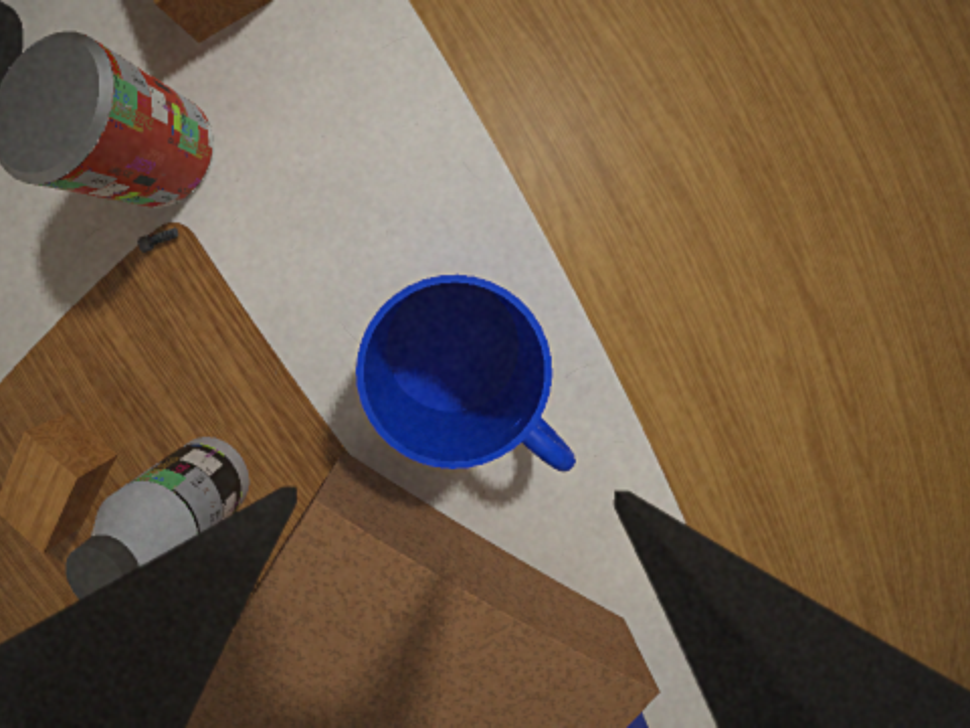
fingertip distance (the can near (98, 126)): 19.6 cm
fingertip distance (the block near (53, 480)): 27.8 cm
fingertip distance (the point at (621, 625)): 26.5 cm
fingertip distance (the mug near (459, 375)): 20.0 cm
